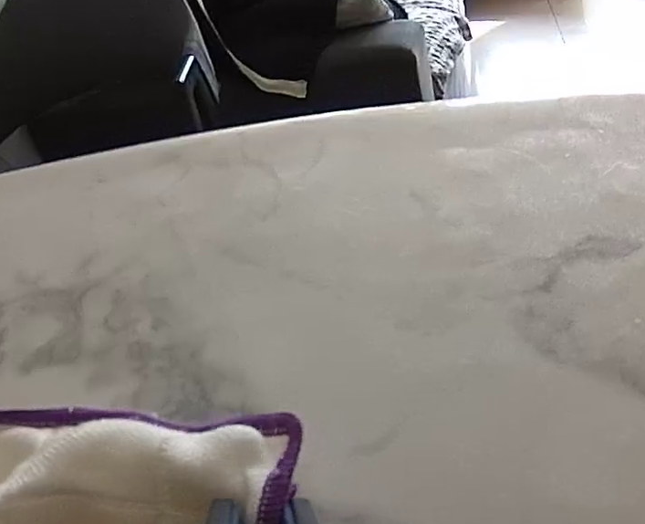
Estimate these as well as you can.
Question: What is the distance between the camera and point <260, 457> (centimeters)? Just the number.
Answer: 15.1

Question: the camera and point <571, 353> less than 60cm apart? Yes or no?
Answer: Yes.

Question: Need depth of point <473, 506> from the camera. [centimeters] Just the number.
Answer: 20.0

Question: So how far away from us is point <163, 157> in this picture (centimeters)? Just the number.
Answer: 45.4

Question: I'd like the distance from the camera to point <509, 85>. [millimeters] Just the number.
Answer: 2149

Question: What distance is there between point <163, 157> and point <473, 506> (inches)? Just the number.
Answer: 13.1

